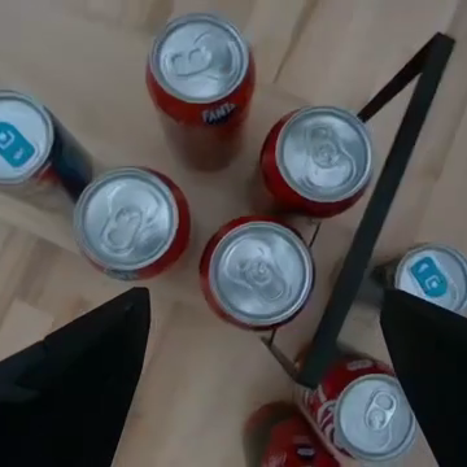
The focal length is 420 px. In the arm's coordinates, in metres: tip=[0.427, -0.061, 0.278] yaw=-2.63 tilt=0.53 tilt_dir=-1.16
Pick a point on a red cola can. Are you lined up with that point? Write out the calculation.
Red cola can: at (256, 261)
Going straight down, the gripper lands at: (239, 312)
Gap right in the image: about 0.008 m
Gap up in the image: about 0.027 m
Image right, in the arm's axes = (cos(yaw), sin(yaw)) = (cos(-2.63), sin(-2.63)) = (-0.872, -0.490)
Image up, in the arm's axes = (-sin(yaw), cos(yaw)) = (0.490, -0.872)
Move = gap right * image right + gap up * image up = 0.008 * (-0.872, -0.490) + 0.027 * (0.490, -0.872) = (0.006, -0.027) m
New position = tip + move = (0.427, -0.061) + (0.006, -0.027) = (0.433, -0.088) m
Distance to move = sqrt(0.006^2 + (-0.027)^2) = 0.028 m
Lined up (within 0.02 m)? 0.028 >= 0.02, so no
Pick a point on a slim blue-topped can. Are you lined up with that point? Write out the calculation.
Slim blue-topped can: at (16, 149)
Going straight down, the gripper lands at: (239, 312)
Gap right in the image: about -0.115 m
Gap up in the image: about 0.082 m
Image right, in the arm's axes = (cos(yaw), sin(yaw)) = (cos(-2.63), sin(-2.63)) = (-0.872, -0.490)
Image up, in the arm's axes = (-sin(yaw), cos(yaw)) = (0.490, -0.872)
Move = gap right * image right + gap up * image up = -0.115 * (-0.872, -0.490) + 0.082 * (0.490, -0.872) = (0.140, -0.015) m
New position = tip + move = (0.427, -0.061) + (0.140, -0.015) = (0.567, -0.076) m
Distance to move = sqrt(0.140^2 + (-0.015)^2) = 0.141 m
Lined up (within 0.02 m)? 0.141 >= 0.02, so no
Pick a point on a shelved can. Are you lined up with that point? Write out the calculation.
Shelved can: at (200, 60)
Going straight down, the gripper lands at: (239, 312)
Gap right in the image: about -0.022 m
Gap up in the image: about 0.138 m
Image right, in the arm's axes = (cos(yaw), sin(yaw)) = (cos(-2.63), sin(-2.63)) = (-0.872, -0.490)
Image up, in the arm's axes = (-sin(yaw), cos(yaw)) = (0.490, -0.872)
Move = gap right * image right + gap up * image up = -0.022 * (-0.872, -0.490) + 0.138 * (0.490, -0.872) = (0.087, -0.110) m
New position = tip + move = (0.427, -0.061) + (0.087, -0.110) = (0.514, -0.171) m
Distance to move = sqrt(0.087^2 + (-0.110)^2) = 0.140 m
Lined up (within 0.02 m)? 0.140 >= 0.02, so no
